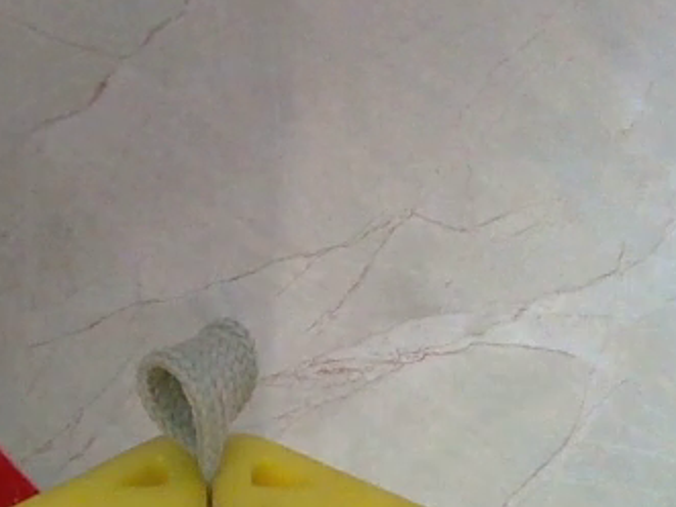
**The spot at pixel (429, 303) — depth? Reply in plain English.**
The camera sees the spot at pixel (429, 303) at a depth of 21.7 cm.

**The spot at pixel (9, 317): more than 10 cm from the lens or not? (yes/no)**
Yes

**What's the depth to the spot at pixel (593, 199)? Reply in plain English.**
The estimated depth of the spot at pixel (593, 199) from the camera is 24.7 cm.

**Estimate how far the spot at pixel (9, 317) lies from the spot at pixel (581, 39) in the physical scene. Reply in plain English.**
The distance from the spot at pixel (581, 39) to the spot at pixel (9, 317) is 19.3 cm.

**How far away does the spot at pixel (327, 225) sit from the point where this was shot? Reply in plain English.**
In camera coordinates, the spot at pixel (327, 225) has a depth of 21.2 cm.

